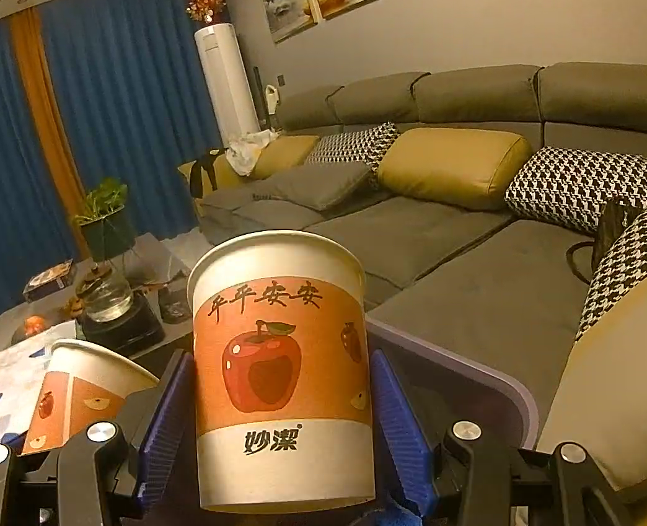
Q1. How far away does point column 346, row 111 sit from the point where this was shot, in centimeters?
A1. 213.1 cm.

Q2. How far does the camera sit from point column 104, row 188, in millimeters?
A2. I'd estimate 1238 mm.

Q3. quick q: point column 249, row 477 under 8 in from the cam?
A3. Yes.

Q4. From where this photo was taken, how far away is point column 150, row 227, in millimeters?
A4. Approximately 3154 mm.

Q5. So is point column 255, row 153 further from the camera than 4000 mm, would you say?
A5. No.

